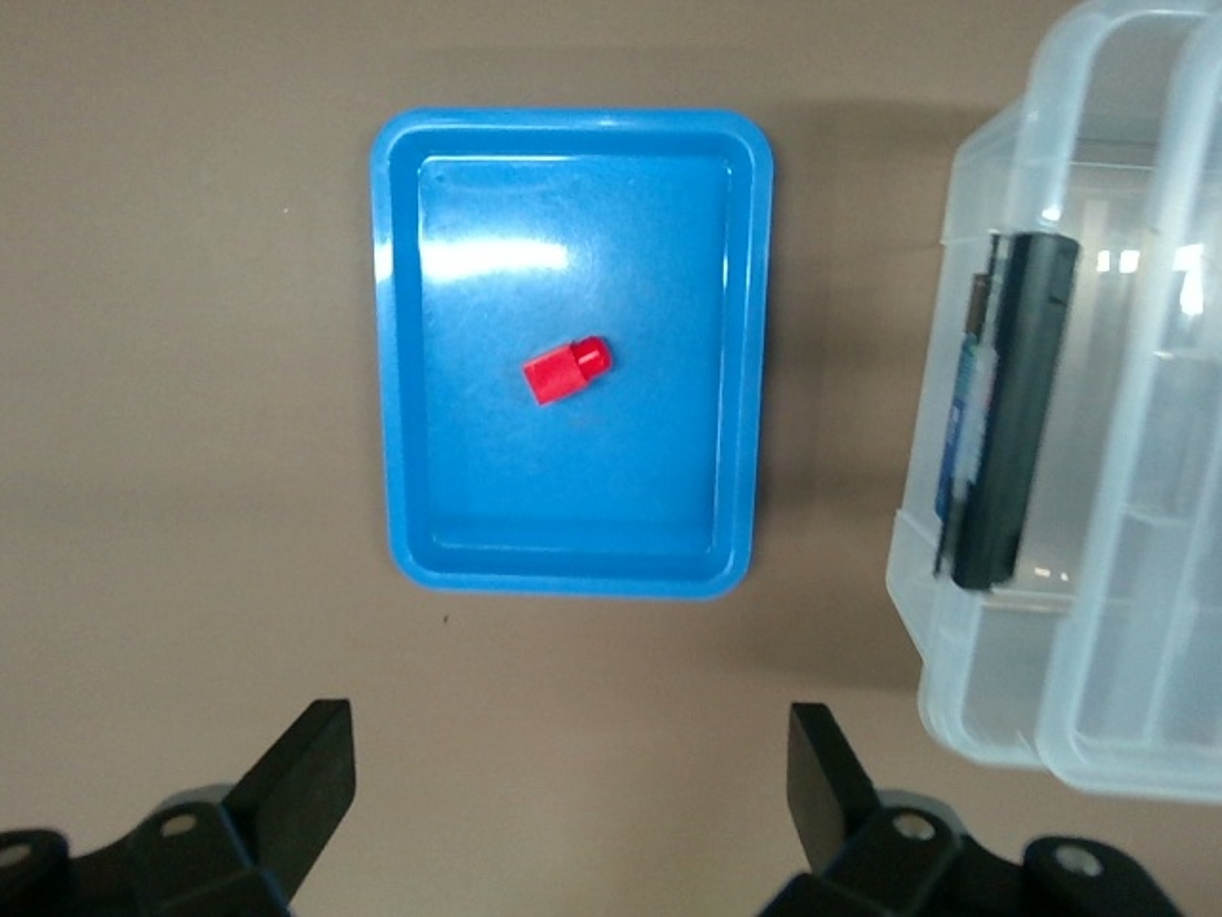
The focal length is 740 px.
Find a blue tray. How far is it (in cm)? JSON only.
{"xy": [537, 230], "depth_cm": 51.8}
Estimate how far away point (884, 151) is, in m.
0.497
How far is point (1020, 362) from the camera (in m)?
0.355
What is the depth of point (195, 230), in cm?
52.7
